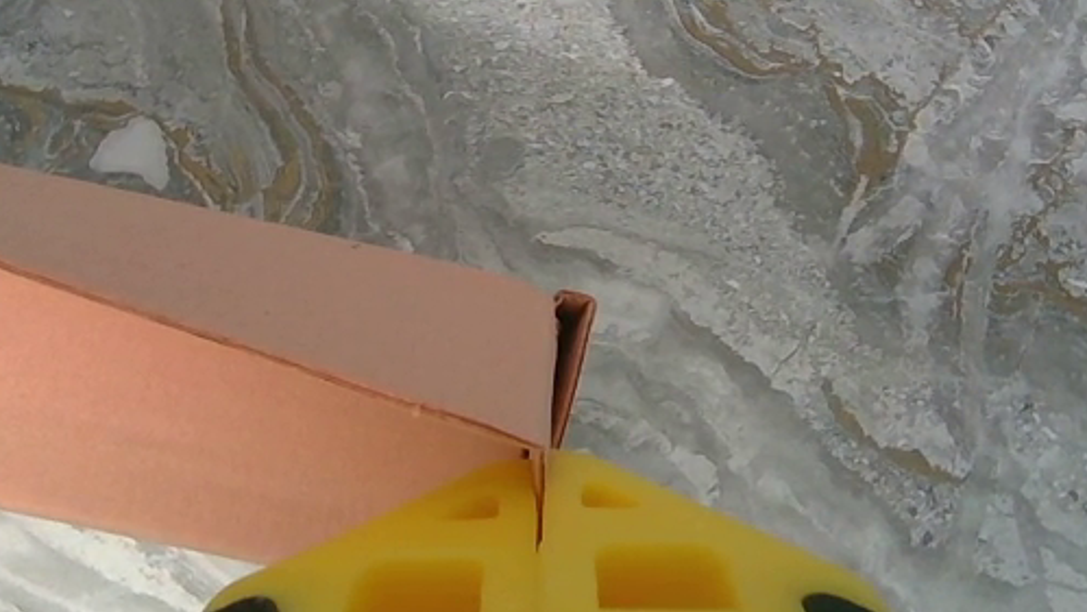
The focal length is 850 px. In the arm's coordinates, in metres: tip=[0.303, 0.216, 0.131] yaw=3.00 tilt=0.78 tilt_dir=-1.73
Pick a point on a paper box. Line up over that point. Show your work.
Paper box: at (81, 353)
Spot straight below the gripper: (527, 493)
Gap right in the picture ~ -0.054 m
Gap up in the picture ~ 0.017 m
Picture right, in the arm's axes = (cos(yaw), sin(yaw)) = (cos(3.00), sin(3.00)) = (-0.990, 0.141)
Picture up, in the arm's axes = (-sin(yaw), cos(yaw)) = (-0.141, -0.990)
Move = gap right * picture right + gap up * picture up = -0.054 * (-0.990, 0.141) + 0.017 * (-0.141, -0.990) = (0.051, -0.024) m
Target = tip + move = (0.303, 0.216) + (0.051, -0.024) = (0.354, 0.192) m
Distance to move = sqrt(0.051**2 + (-0.024)**2) = 0.056 m
Already lined up (within 0.02 m)? 0.056 >= 0.02, so no
